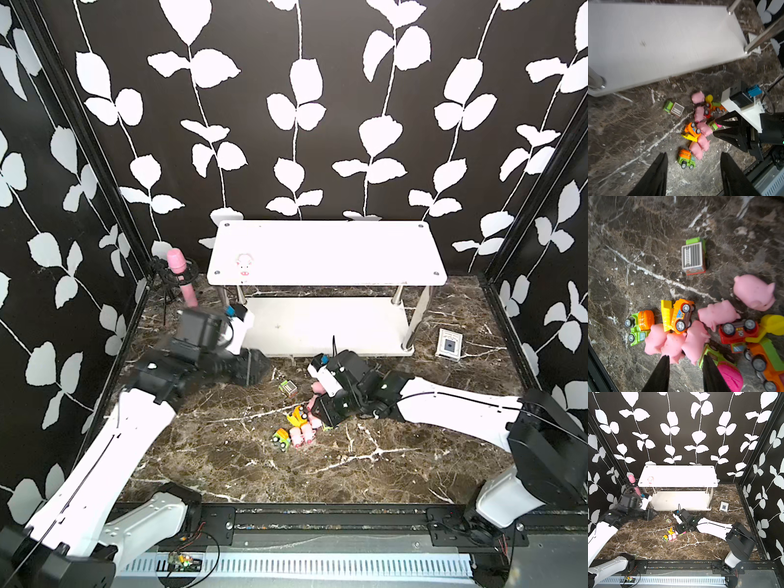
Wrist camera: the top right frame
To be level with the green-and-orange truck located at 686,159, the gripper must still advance 0.13 meters.
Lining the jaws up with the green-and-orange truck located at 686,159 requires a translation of 0.02 meters left and 0.19 meters down.
